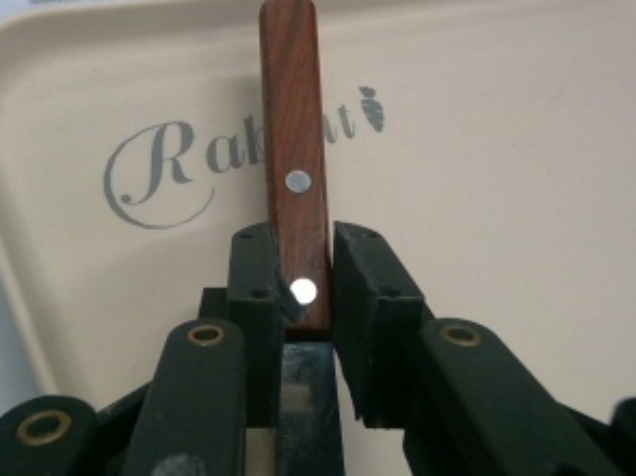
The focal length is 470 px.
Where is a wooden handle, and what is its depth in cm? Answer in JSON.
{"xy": [290, 89], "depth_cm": 11.7}
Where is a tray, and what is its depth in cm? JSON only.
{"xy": [524, 172], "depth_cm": 17.2}
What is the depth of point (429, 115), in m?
0.170
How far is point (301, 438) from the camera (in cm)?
8.9
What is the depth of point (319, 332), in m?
0.096
